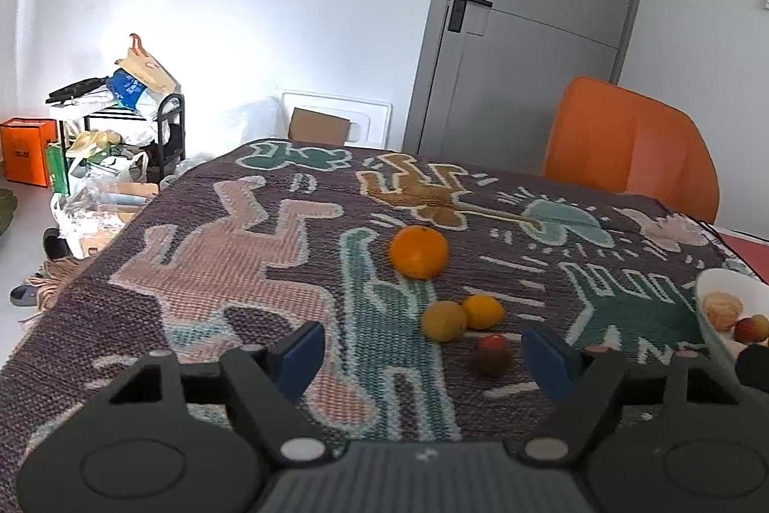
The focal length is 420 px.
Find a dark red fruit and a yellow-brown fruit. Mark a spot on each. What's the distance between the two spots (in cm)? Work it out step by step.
Dark red fruit: pixel (491, 354), depth ~ 22.6 cm
Yellow-brown fruit: pixel (444, 321), depth ~ 24.4 cm
Offset in the image plane ~ 3.0 cm
Depth offset = 24.4 - 22.6 = 1.8 cm
Total distance = sqrt(offset in the image plane**2 + depth offset**2) = sqrt(3.0**2 + 1.8**2) = 3.5 cm
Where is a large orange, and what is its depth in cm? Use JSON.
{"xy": [418, 252], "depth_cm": 29.5}
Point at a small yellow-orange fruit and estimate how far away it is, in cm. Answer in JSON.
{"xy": [483, 312], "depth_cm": 26.1}
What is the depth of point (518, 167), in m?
1.833
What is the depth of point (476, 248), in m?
0.358
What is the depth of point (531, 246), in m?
0.385
